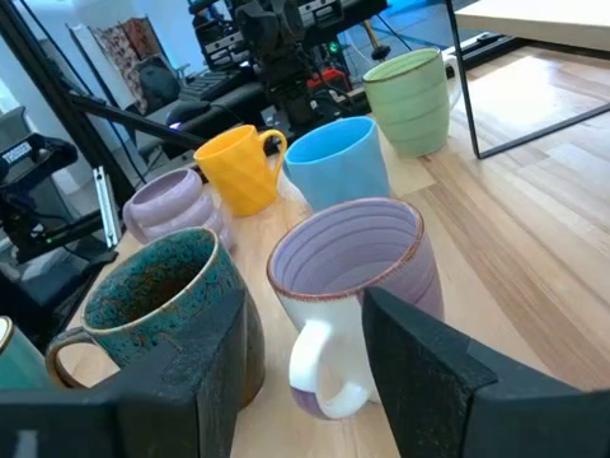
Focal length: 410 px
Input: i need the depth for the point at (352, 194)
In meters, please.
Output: 0.376
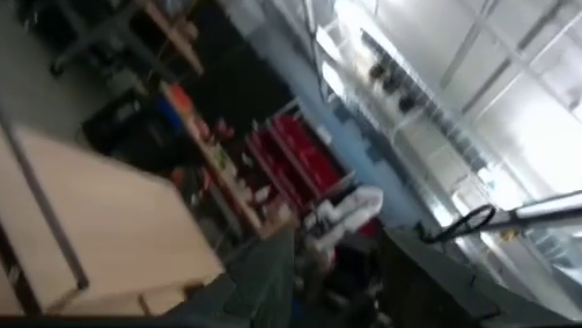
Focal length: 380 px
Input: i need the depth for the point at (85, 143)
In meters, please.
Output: 2.944
